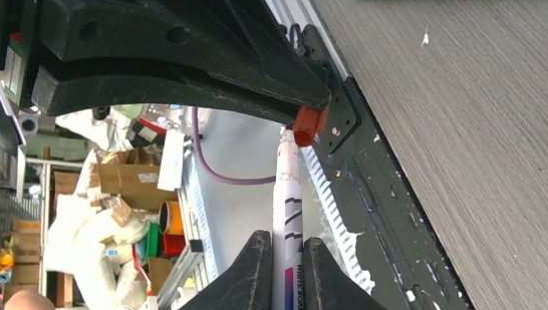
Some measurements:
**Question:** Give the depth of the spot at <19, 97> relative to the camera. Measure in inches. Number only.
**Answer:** 6.6

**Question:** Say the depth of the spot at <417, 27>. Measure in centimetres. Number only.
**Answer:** 46.8

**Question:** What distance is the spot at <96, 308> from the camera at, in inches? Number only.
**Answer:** 118.8

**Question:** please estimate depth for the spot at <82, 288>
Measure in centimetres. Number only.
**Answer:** 307.5

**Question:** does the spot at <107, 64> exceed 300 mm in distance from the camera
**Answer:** no

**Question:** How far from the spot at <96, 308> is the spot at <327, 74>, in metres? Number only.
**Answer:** 3.002

